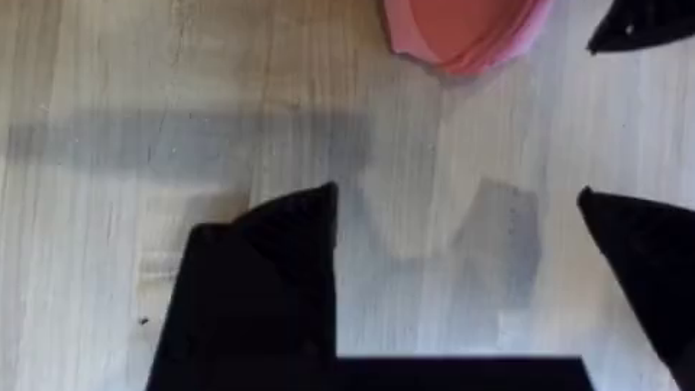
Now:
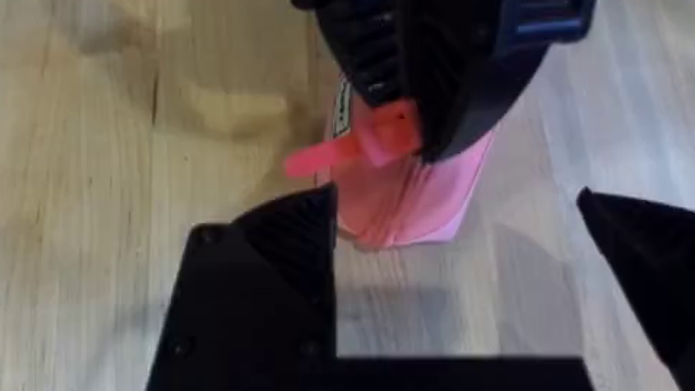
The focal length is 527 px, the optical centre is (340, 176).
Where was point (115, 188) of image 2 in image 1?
out of view
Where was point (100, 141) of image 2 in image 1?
out of view
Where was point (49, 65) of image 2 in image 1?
out of view
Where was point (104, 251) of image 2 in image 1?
out of view
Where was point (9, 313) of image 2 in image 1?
out of view
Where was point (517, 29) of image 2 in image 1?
moved
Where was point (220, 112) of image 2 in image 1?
out of view
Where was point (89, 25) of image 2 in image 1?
out of view
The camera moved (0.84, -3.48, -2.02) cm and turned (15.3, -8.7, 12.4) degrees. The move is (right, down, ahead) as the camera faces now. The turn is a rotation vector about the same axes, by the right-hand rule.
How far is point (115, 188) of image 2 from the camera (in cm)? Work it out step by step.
In image 1: out of view, so can't triangulate
Depth by eye ≈ 29.5 cm
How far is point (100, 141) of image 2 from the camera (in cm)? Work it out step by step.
In image 1: out of view, so can't triangulate
Depth by eye ≈ 30.4 cm
